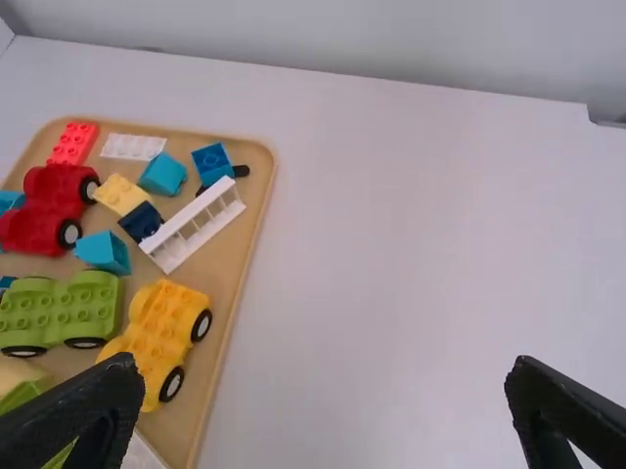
In which direction, left or right, would the yellow brick at [120, 193] travel across the frame if it were brought toward the middle? Answer in JSON. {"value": "right"}
If the gripper closed right now aiming at the navy brick at [142, 221], on which side of the gripper, from the camera's view, would the navy brick at [142, 221] be left behind, right or left? Answer in JSON. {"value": "left"}
If something struck the navy brick at [142, 221] on its left as seen in the photo, would the navy brick at [142, 221] move toward the edge or the middle of the frame? Answer in JSON. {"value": "the middle"}
